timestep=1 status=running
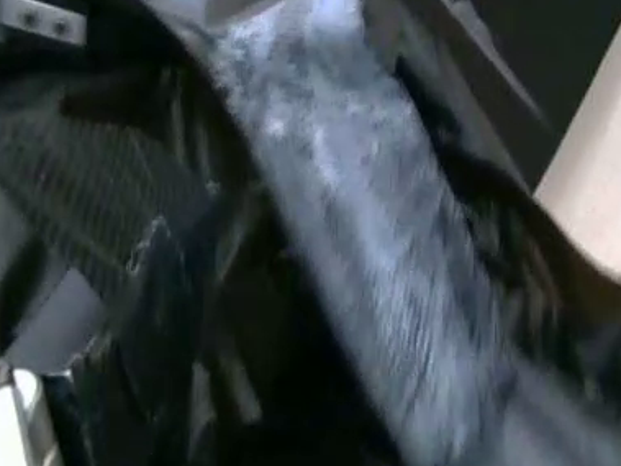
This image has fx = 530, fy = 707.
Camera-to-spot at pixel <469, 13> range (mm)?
332 mm

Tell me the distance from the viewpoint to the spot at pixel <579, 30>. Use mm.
272 mm

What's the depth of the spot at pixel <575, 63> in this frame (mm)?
277 mm

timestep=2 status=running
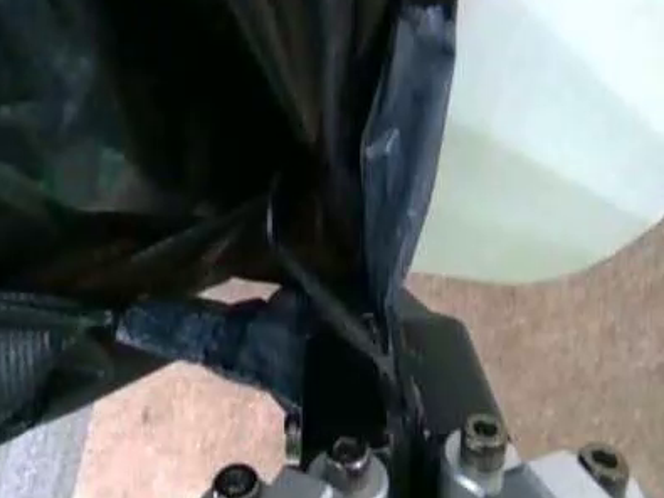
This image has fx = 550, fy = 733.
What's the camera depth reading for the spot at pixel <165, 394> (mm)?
736 mm

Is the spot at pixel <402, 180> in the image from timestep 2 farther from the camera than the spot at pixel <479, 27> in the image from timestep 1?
no

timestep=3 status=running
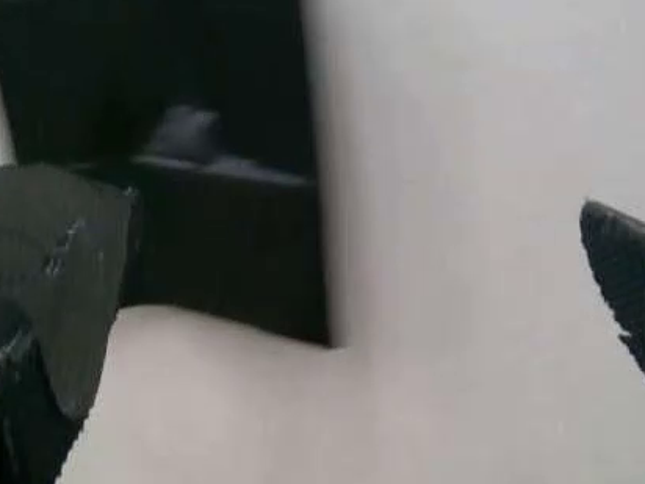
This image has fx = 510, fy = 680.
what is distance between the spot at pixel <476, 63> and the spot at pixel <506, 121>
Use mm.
43 mm

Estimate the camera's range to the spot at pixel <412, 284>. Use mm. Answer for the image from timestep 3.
475 mm

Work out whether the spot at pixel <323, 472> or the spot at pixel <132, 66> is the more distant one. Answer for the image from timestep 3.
the spot at pixel <323, 472>

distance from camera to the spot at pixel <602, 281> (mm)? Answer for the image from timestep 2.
493 mm

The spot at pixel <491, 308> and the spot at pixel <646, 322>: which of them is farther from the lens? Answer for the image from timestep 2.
the spot at pixel <491, 308>

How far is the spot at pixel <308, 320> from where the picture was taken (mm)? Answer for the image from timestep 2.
124 mm

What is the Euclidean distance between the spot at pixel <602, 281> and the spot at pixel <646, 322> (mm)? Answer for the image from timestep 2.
46 mm

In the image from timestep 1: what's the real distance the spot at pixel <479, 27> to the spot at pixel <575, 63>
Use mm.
70 mm

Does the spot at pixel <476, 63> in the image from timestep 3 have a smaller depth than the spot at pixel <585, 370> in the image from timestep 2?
yes

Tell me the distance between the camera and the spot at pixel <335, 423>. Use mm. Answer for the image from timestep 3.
553 mm

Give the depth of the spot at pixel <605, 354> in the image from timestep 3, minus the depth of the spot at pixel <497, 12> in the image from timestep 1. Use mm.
149 mm

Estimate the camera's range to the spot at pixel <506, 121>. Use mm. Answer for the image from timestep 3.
407 mm

